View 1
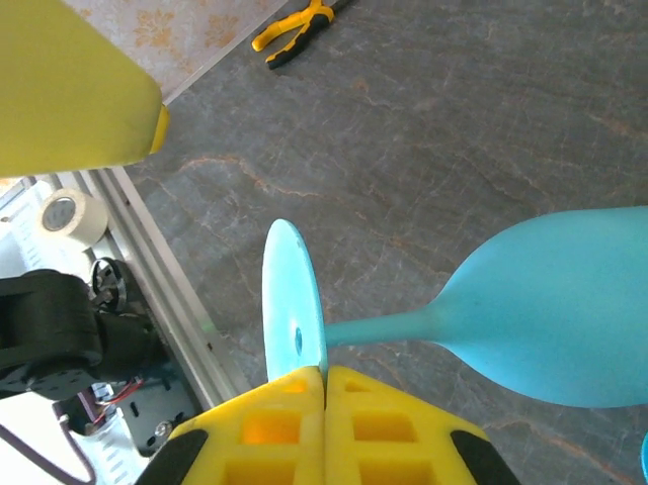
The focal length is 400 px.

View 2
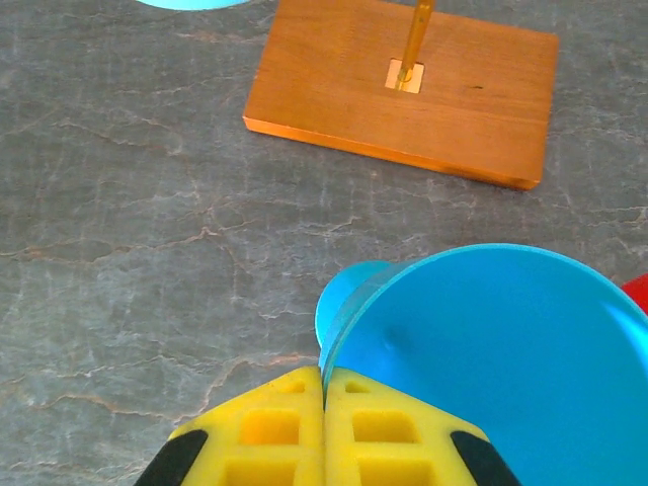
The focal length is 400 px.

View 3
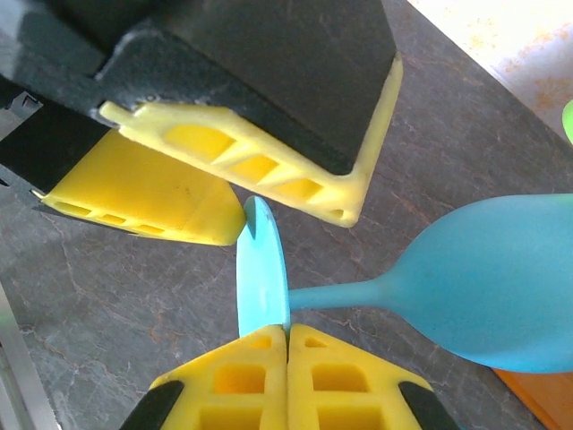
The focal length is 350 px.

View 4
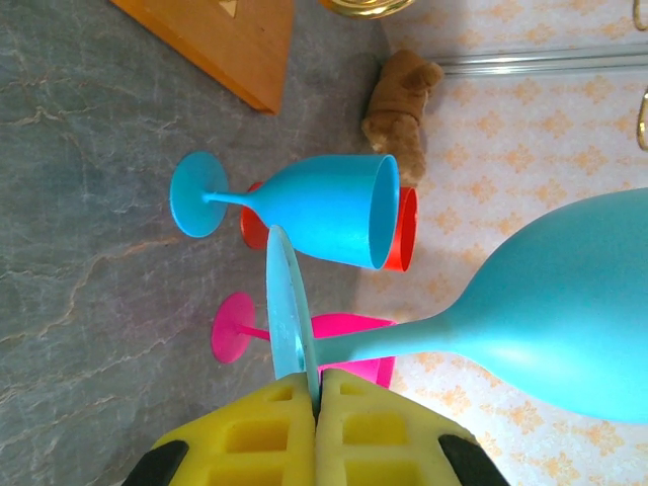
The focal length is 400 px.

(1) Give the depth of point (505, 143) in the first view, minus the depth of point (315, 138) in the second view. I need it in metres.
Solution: 0.072 m
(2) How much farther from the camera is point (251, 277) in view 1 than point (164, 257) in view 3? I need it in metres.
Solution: 0.053 m
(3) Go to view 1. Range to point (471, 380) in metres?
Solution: approximately 0.308 m
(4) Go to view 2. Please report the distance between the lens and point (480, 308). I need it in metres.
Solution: approximately 0.123 m
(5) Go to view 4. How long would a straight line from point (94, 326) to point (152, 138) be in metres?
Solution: approximately 0.140 m
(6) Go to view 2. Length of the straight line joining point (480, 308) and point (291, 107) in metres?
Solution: approximately 0.212 m
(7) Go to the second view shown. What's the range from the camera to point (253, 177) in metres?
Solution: approximately 0.292 m
